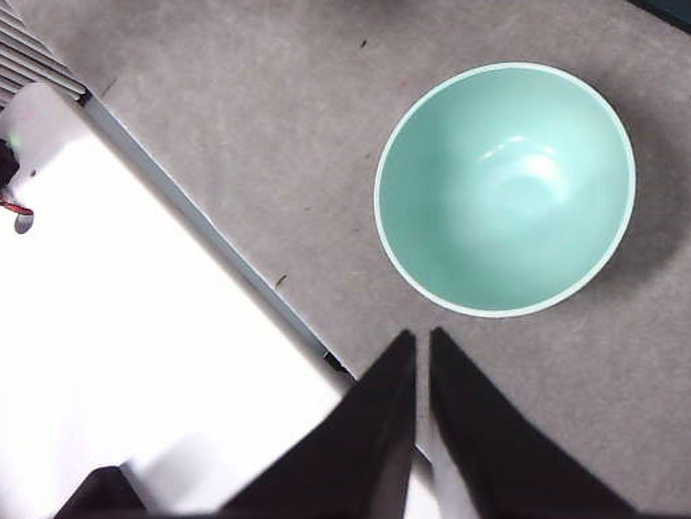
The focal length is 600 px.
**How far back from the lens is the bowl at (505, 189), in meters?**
Around 0.32 meters.

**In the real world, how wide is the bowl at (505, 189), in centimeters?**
Around 11 centimeters.

